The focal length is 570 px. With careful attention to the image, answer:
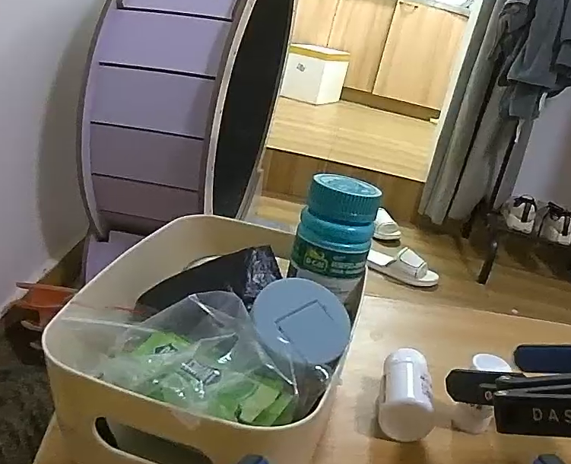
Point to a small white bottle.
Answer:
(477,414)

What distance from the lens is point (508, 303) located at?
5.435ft

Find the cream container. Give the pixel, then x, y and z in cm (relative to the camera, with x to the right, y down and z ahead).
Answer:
(120, 407), at (-7.0, 6.8, 21.8)

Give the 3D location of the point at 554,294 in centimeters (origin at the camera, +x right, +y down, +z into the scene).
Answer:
(92.3, 19.9, 179.1)

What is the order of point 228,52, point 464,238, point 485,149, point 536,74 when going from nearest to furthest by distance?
point 228,52
point 536,74
point 485,149
point 464,238

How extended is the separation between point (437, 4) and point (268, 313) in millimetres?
3416

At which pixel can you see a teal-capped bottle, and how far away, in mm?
[332, 240], 329 mm

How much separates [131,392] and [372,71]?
342.3cm

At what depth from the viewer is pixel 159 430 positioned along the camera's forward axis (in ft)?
0.714

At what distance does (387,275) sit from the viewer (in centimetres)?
167.8

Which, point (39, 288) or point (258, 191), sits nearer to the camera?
point (39, 288)

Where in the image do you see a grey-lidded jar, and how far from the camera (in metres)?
(299,326), 0.259 metres

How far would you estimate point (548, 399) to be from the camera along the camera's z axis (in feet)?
0.729

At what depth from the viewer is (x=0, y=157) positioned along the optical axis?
0.969m

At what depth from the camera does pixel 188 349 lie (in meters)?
0.244

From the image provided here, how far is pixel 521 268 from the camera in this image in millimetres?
1944

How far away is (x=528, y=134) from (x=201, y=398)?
1.962 m

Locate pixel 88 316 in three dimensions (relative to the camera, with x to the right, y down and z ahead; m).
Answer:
(-0.102, 0.039, 0.278)

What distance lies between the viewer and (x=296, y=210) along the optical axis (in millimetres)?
2080

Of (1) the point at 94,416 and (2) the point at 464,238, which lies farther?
(2) the point at 464,238

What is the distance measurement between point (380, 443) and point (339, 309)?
0.305ft
